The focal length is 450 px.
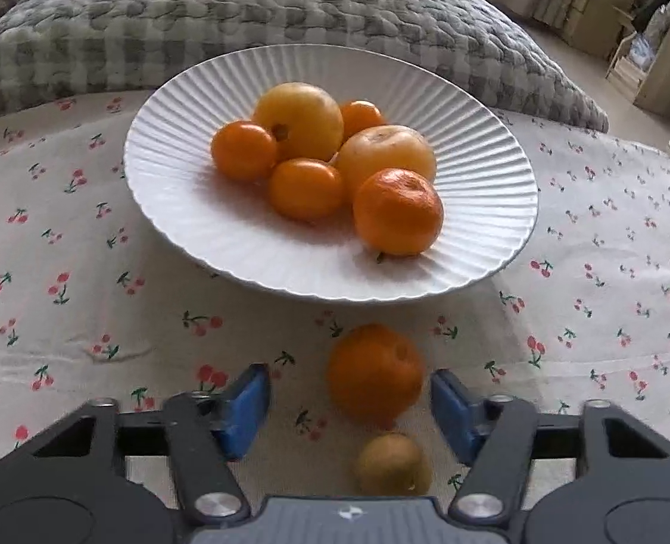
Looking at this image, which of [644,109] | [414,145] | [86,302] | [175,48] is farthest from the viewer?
[644,109]

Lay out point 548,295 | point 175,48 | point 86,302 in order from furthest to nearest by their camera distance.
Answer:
point 175,48
point 548,295
point 86,302

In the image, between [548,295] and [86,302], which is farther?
[548,295]

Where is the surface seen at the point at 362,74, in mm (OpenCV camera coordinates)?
(18, -132, 277)

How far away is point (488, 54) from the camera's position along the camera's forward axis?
330 millimetres

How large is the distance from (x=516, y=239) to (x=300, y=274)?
0.10m

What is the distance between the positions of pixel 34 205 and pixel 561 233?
0.33 m

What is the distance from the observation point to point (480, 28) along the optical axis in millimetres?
334

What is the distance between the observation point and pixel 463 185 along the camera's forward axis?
0.23 m

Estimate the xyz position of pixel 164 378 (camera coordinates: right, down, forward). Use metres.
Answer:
(-0.070, 0.043, 0.168)

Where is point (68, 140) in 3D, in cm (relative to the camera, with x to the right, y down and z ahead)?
(-17.4, -8.6, 24.3)

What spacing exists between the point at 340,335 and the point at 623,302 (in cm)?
18.7

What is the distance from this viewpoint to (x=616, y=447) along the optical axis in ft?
0.24

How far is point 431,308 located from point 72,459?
172 millimetres

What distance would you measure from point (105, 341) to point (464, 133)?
0.741 ft

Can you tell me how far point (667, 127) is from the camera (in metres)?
1.46

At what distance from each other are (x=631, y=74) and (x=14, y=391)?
7.080ft

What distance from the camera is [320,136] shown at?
0.711 feet

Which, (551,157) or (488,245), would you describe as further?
(551,157)

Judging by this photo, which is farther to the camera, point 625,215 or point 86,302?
point 625,215

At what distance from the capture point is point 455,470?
0.529ft

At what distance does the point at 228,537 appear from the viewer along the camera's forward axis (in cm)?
5.3

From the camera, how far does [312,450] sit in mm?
160
